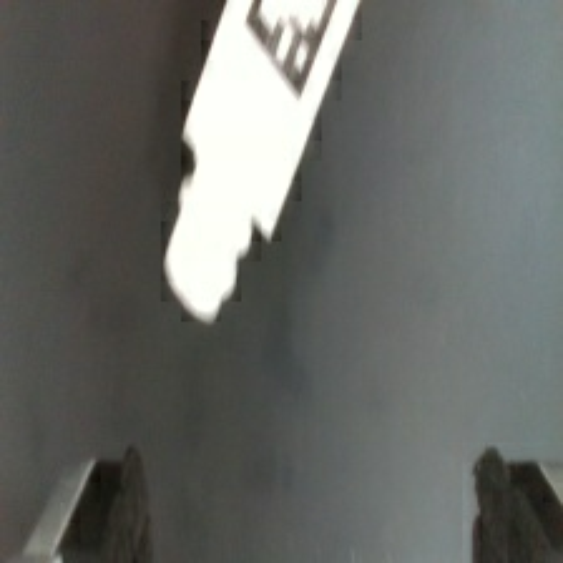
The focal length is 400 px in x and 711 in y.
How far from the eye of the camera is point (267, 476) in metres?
0.16

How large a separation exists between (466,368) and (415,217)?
42 millimetres

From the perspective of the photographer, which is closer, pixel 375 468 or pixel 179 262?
pixel 179 262

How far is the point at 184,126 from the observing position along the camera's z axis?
0.14 m

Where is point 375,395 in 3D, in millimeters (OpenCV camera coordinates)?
(36, 27, 160)

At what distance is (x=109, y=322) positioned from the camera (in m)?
0.15

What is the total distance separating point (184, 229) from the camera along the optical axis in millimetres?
126

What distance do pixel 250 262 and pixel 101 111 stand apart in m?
0.06

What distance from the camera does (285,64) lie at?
0.371 feet

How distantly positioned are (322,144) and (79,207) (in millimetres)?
88

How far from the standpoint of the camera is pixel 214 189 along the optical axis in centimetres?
12.1

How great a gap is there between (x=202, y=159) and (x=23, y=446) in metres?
0.10

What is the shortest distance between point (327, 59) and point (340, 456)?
92mm

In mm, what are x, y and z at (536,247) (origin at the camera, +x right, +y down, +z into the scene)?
(98, -6, 155)

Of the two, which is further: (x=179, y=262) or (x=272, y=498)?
(x=272, y=498)

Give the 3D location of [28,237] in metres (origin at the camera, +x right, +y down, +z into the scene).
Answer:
(-0.092, -0.008, 0.143)

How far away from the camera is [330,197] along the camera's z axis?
147 mm

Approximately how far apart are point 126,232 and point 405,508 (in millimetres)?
128

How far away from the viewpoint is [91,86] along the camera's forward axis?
0.14m

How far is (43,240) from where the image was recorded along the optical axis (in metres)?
0.14
